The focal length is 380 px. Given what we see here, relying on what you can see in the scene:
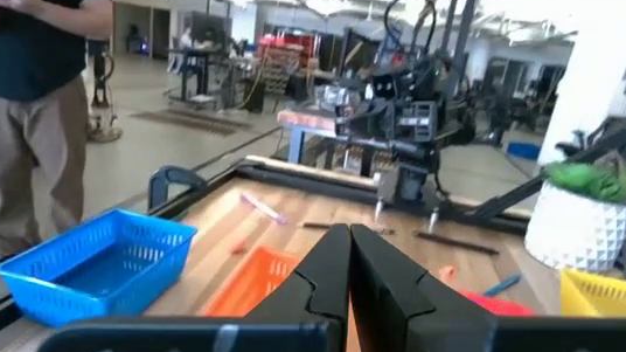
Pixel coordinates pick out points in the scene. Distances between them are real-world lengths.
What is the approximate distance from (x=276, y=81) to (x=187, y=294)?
4.756 m

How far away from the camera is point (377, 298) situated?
7.3 centimetres

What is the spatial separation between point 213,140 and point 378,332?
4.213 metres

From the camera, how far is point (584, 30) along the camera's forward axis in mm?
4213

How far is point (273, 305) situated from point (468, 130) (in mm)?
604

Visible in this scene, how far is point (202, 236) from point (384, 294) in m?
0.510

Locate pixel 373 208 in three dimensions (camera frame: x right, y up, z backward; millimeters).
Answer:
(119, -65, -746)

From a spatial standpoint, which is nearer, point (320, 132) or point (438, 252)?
point (438, 252)

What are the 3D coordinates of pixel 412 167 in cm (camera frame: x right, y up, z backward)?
(19.3, 1.6, -72.6)

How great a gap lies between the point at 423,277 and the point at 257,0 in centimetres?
520.0

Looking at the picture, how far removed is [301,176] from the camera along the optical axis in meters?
0.832

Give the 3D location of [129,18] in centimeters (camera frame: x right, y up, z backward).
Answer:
(-236.9, 203.3, -489.9)

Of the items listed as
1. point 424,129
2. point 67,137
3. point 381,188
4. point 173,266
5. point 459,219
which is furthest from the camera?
point 67,137

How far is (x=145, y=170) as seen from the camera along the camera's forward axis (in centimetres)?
310.7

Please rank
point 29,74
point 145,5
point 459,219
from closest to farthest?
point 459,219 < point 29,74 < point 145,5

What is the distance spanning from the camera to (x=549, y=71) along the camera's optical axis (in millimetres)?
4396

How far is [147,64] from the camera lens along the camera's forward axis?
5213 mm

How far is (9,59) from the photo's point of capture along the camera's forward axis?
1221 millimetres

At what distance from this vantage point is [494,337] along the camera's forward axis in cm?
3.6

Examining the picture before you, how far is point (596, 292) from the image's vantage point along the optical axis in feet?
1.528

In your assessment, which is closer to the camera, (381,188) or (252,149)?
(381,188)

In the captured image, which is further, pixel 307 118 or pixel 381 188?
pixel 307 118

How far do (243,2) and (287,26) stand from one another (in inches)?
24.46
